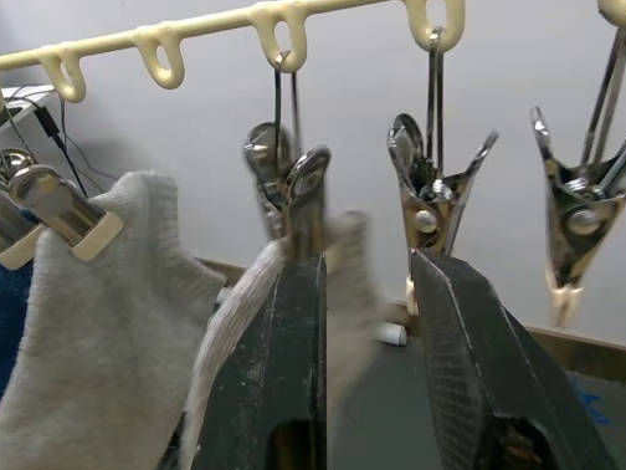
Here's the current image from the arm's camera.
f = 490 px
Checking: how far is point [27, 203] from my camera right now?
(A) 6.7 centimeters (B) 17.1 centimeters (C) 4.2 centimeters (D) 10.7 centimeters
B
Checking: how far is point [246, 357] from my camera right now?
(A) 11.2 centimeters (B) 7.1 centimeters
B
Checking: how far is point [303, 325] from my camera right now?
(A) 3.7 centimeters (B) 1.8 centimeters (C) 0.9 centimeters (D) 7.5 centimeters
D
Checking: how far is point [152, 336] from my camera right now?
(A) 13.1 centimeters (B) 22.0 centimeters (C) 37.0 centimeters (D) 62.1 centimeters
B
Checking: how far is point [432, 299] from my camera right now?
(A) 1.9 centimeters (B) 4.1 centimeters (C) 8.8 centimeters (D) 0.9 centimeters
C
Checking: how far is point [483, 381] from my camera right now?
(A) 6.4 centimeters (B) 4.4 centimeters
A
